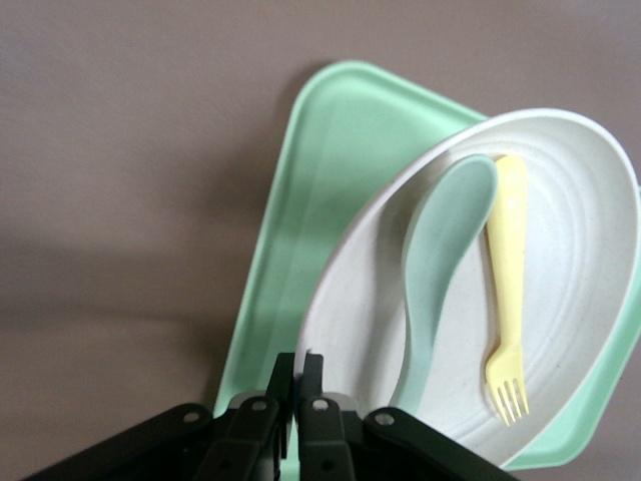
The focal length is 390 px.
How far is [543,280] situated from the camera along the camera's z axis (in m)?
0.193

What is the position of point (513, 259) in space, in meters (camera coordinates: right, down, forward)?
(0.086, 0.006, 0.175)

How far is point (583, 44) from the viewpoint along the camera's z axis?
10.08 inches

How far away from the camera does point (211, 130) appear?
0.184 meters

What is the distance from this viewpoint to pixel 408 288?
0.496 feet

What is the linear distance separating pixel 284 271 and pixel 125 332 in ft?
0.280

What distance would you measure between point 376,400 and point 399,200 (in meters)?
0.092

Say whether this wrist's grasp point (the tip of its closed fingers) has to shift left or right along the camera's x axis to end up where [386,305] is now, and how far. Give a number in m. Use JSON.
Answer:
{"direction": "right", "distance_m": 0.037}

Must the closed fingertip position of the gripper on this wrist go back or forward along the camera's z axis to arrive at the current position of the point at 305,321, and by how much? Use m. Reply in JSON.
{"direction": "back", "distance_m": 0.023}

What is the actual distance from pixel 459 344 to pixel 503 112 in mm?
152

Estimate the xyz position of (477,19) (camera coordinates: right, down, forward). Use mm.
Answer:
(89, -130, 222)

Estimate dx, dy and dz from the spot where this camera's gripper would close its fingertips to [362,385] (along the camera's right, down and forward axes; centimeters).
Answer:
(2.7, 0.0, 0.7)

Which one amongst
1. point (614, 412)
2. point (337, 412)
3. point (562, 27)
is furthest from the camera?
point (614, 412)

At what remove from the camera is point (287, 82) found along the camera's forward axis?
0.191 meters

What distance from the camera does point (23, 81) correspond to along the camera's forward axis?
0.504 ft

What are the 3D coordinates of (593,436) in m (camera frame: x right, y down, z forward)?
(0.270, 0.192, 0.386)

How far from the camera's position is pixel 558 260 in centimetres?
19.1

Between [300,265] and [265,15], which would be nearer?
[265,15]

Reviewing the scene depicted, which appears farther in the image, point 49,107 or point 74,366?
point 74,366

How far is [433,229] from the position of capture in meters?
0.146

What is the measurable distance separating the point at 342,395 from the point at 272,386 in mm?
24

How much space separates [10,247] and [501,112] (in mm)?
273

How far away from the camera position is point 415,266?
0.149 metres

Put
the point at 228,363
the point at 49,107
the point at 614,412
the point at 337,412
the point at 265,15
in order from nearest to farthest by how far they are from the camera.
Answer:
the point at 337,412 < the point at 49,107 < the point at 265,15 < the point at 228,363 < the point at 614,412

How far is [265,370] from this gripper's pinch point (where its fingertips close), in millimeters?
65

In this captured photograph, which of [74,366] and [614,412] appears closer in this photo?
[74,366]

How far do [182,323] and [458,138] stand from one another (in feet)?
0.520
